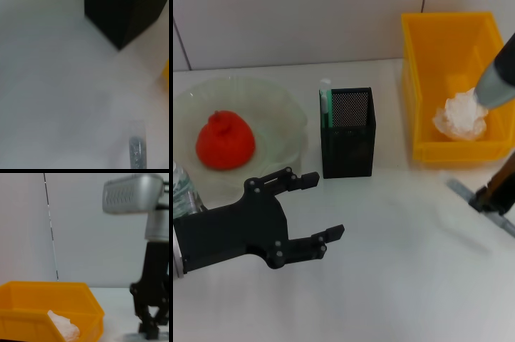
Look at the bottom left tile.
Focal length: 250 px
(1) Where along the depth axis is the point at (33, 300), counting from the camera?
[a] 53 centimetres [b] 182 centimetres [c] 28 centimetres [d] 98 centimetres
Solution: a
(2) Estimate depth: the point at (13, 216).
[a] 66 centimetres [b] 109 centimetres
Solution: a
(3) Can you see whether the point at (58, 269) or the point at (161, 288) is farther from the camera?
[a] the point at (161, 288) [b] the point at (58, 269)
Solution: b
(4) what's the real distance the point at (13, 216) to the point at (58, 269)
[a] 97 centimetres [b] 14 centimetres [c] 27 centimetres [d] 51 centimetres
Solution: c
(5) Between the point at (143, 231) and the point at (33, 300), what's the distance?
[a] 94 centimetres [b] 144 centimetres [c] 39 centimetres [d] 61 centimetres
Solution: c
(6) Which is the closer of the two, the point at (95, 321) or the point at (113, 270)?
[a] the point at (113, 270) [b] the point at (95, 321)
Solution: b
